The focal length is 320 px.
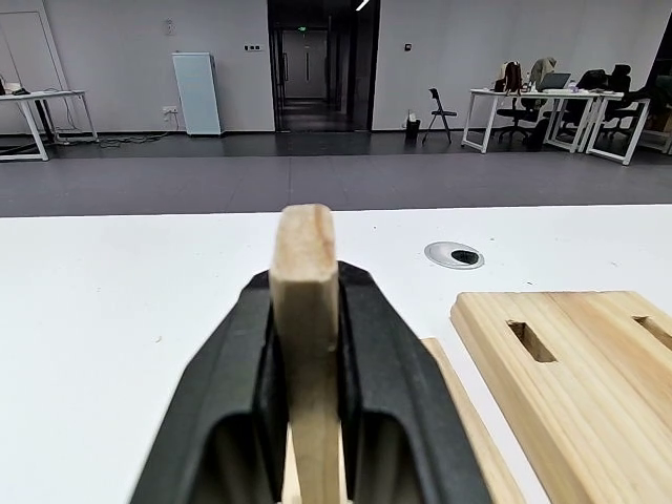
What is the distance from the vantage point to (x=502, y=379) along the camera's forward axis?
188mm

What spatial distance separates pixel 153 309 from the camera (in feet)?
0.866

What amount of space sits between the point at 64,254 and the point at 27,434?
229mm

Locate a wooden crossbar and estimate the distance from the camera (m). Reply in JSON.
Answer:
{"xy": [306, 240], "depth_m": 0.061}

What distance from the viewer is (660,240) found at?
39.0 centimetres

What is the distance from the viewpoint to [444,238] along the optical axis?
15.09 inches

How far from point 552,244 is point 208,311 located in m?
0.388

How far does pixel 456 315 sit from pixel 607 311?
0.108 m

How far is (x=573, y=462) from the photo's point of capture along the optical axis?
0.143 metres

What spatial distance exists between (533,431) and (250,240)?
1.010 ft

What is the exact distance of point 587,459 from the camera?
14.4 centimetres

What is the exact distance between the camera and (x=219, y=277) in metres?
0.306

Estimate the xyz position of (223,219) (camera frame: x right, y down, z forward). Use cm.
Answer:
(-14.0, -5.5, 42.4)

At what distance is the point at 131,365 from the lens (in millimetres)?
213

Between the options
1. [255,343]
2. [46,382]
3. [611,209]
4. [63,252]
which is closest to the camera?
[255,343]

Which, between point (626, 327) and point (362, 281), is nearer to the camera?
point (362, 281)

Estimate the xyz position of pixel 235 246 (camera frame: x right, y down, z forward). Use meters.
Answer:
(-0.105, -0.017, 0.361)

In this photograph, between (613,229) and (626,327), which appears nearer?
(626,327)
